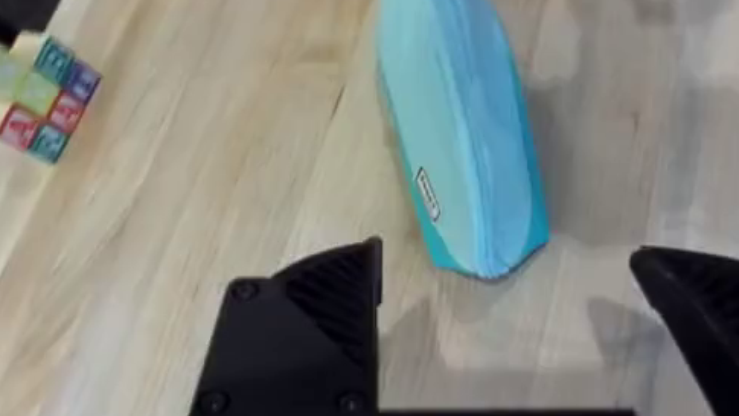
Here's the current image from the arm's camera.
What is the Euclidean distance between the spot at pixel (587, 142) and the spot at pixel (652, 348)?
A. 5.5 in
B. 8.9 in
C. 3.4 in
-> A
If I'm looking through this camera, how far away is the spot at pixel (652, 348)?
A. 47.3 in
B. 12.6 in
C. 91.6 in
D. 24.4 in
-> B
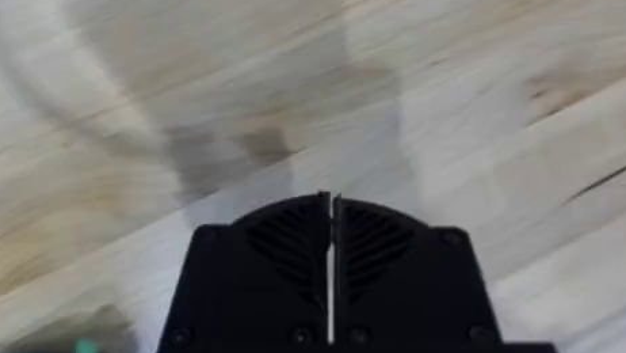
What is the Euclidean distance between the spot at pixel (469, 56) and the spot at pixel (618, 274)?
A. 23.1 in
B. 7.8 in
C. 13.4 in
-> B
If I'm looking through this camera, how far away is the spot at pixel (6, 346)?
A. 18.7 in
B. 9.7 in
-> B
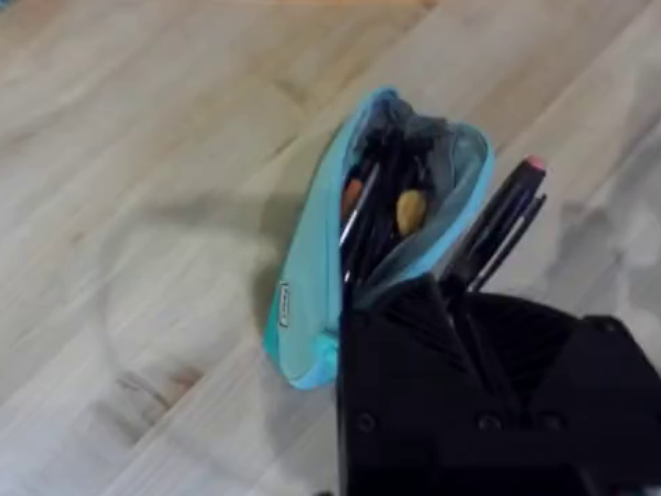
What is the Euclidean distance between the spot at pixel (473, 109) and the spot at pixel (40, 452)?
A. 17.7 in
B. 4.5 in
C. 8.9 in
D. 35.4 in
-> A
If I'm looking through this camera, how far away is the spot at pixel (40, 452)?
A. 10.0 in
B. 14.8 in
-> B
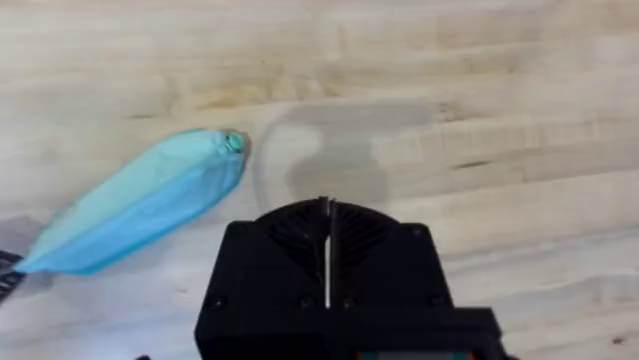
What is the Euclidean distance between the spot at pixel (95, 93) and the spot at pixel (523, 327)?
A. 43.3 in
B. 24.0 in
-> B
If I'm looking through this camera, how far away is the spot at pixel (415, 129)?
A. 32.5 in
B. 58.5 in
C. 18.1 in
-> C
